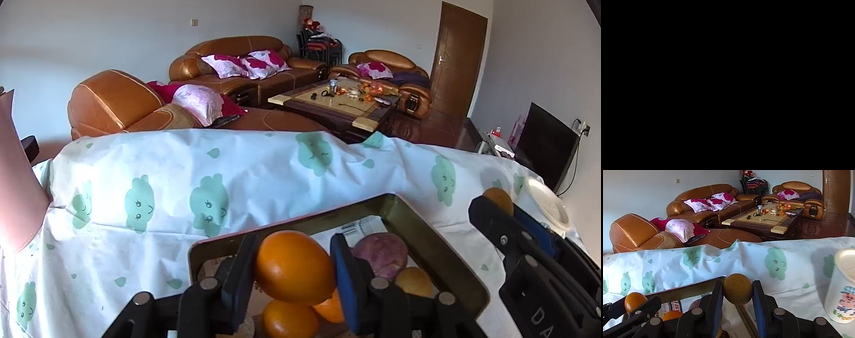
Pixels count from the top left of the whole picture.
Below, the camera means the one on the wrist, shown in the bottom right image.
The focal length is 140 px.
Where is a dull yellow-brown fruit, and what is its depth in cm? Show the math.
Location: (737, 289)
Opposite edges: (737, 273), (737, 305)
Size in pixels = 305 - 273 = 32 px
True size ≈ 2.6 cm
Distance from the camera = focal length × true size / size in pixels = 140 × 2.6 / 32 = 11.4 cm
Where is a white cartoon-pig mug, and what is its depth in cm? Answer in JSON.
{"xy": [853, 290], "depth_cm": 12.5}
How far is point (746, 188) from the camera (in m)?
3.84
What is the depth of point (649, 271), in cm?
27.5
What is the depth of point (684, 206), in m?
2.31
